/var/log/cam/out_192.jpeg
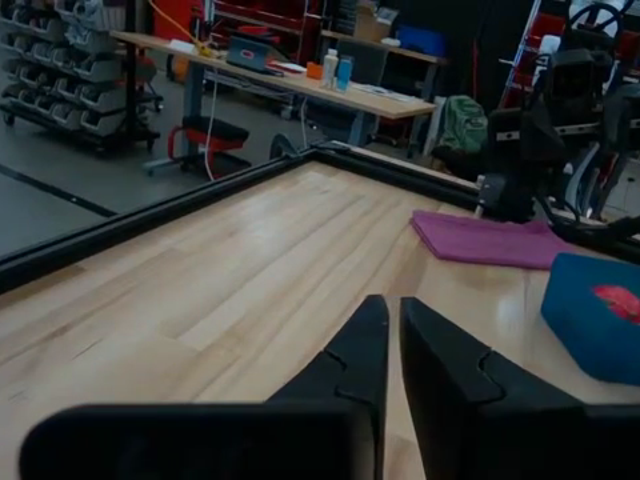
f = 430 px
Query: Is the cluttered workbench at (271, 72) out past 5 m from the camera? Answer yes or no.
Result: No
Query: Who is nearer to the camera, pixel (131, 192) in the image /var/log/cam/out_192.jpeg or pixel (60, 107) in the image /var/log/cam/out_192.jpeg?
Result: It's pixel (131, 192) in the image /var/log/cam/out_192.jpeg.
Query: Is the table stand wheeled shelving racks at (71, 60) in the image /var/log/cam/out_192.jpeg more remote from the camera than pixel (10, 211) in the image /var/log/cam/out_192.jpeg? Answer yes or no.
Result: Yes
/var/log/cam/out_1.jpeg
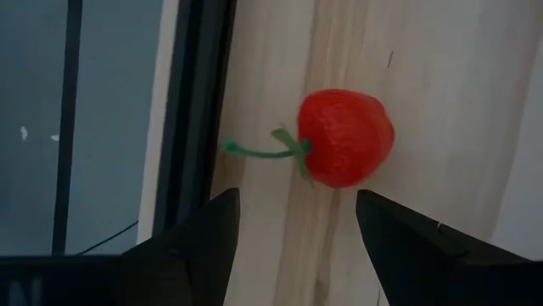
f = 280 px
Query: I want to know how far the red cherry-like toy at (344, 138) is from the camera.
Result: It's roughly 0.10 m from the lens.
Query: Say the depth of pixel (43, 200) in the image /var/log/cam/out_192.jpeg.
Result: It's about 2.34 m away.
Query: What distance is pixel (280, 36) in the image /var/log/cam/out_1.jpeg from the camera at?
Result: 0.13 m, roughly.
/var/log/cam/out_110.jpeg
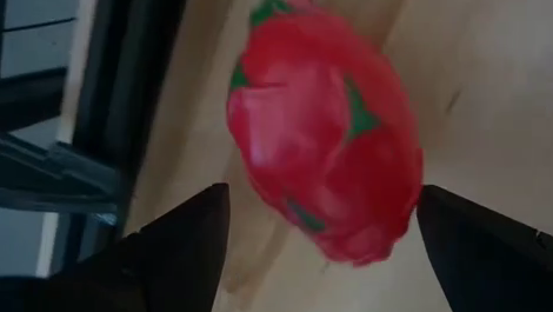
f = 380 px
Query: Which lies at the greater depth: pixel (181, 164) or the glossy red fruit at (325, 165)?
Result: That would be pixel (181, 164).
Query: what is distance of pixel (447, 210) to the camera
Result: It's roughly 0.09 m from the lens.
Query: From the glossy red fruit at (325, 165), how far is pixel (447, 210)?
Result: The distance is about 0.03 m.
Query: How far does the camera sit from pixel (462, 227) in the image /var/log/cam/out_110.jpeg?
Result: It's about 0.08 m away.
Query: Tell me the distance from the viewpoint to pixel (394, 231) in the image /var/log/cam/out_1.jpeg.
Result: I'd estimate 0.08 m.
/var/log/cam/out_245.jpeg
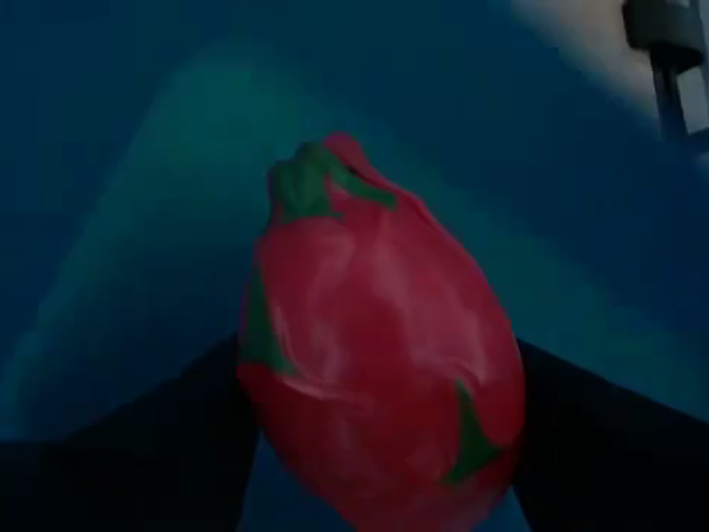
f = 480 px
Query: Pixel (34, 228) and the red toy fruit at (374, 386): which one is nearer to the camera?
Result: The red toy fruit at (374, 386), I think.
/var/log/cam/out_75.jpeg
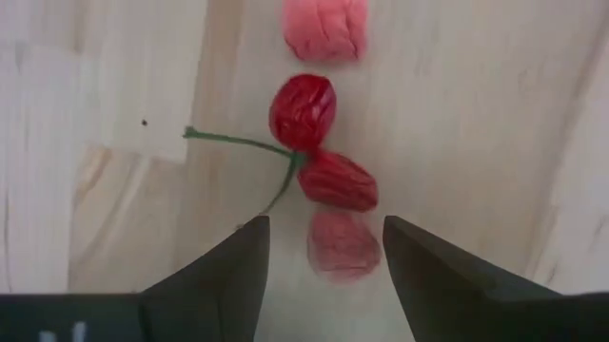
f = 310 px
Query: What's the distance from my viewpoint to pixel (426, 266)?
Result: Maybe 0.08 m.
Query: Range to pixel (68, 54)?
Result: It's 0.12 m away.
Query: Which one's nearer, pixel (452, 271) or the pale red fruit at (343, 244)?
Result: Should be pixel (452, 271).
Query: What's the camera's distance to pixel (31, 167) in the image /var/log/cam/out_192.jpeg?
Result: About 2.68 m.
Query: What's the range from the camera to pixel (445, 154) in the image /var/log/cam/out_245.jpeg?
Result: Pixel (445, 154) in the image /var/log/cam/out_245.jpeg sits about 0.19 m away.
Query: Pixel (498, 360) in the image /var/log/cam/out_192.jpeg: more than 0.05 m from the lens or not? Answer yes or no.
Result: Yes
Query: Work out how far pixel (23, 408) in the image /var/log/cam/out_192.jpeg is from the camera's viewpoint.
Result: Roughly 0.26 m from the viewpoint.
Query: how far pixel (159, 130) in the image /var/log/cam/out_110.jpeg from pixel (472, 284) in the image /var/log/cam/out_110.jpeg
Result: Just about 0.12 m.
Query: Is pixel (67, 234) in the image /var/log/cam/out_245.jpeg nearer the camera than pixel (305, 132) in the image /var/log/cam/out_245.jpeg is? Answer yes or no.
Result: Yes
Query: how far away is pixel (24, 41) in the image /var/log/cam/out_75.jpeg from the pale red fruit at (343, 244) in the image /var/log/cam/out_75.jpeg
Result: approx 0.15 m
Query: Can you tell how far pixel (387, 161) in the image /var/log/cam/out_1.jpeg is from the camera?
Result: Maybe 0.13 m.
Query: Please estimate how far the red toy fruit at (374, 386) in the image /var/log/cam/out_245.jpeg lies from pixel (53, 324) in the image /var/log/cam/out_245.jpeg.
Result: It comes to 0.09 m.
